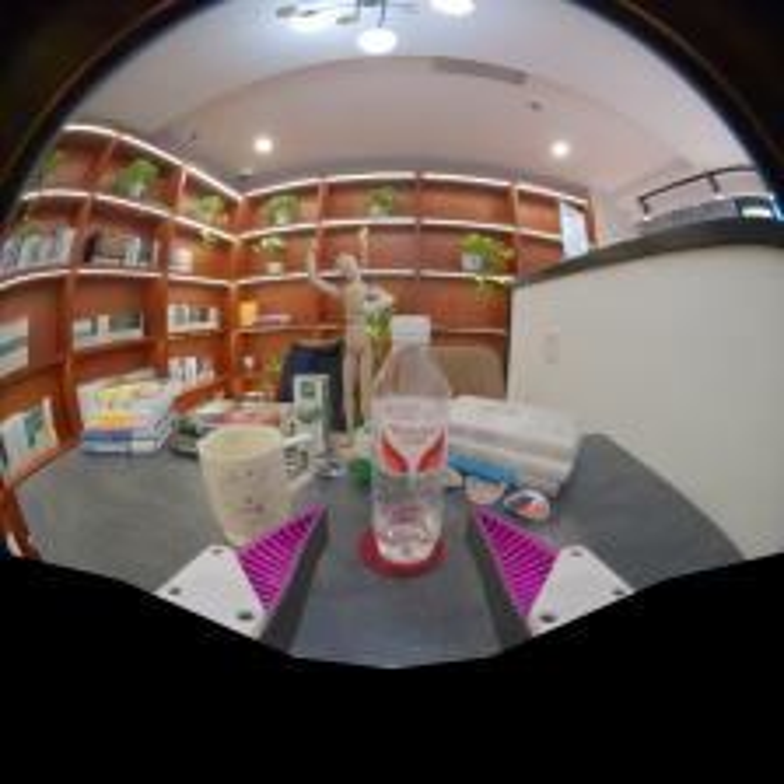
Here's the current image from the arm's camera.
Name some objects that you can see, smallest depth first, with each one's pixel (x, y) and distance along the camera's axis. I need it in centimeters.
clear plastic bottle: [411, 400], 21.3 cm
cream mug: [239, 463], 23.1 cm
red round coaster: [369, 547], 28.4 cm
round sticker badge: [533, 505], 34.2 cm
white book: [533, 467], 37.3 cm
white book: [547, 432], 39.8 cm
wooden mannequin figure: [358, 302], 44.4 cm
green white box: [313, 414], 49.2 cm
chair: [467, 369], 107.5 cm
green potted plant: [211, 211], 177.8 cm
green potted plant: [383, 201], 205.9 cm
green potted plant: [481, 253], 206.0 cm
green potted plant: [281, 208], 208.6 cm
green potted plant: [271, 246], 223.3 cm
wooden bookshelf: [232, 285], 226.1 cm
green potted plant: [267, 383], 258.1 cm

